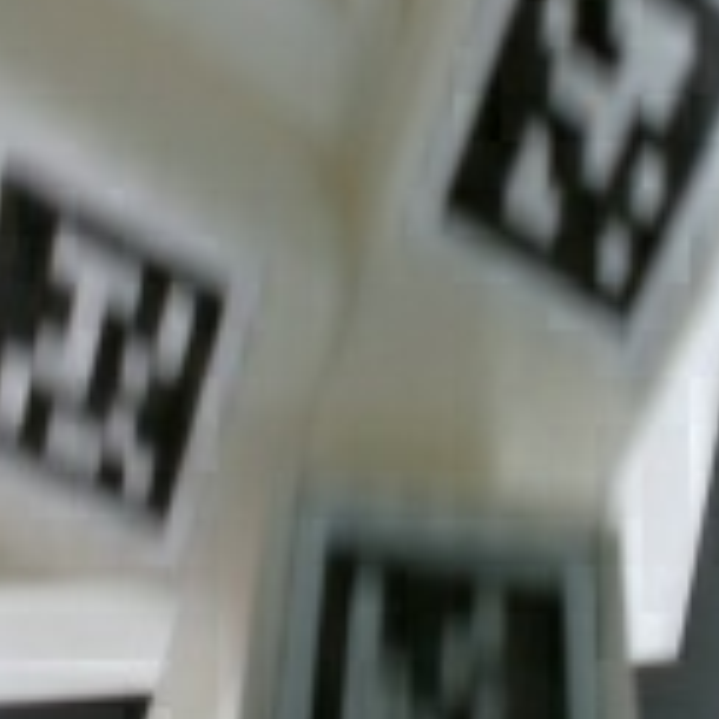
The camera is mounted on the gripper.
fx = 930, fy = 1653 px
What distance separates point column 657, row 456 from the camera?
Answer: 19.1cm.
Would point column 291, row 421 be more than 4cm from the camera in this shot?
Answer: Yes.
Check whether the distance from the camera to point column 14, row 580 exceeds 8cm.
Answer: Yes.
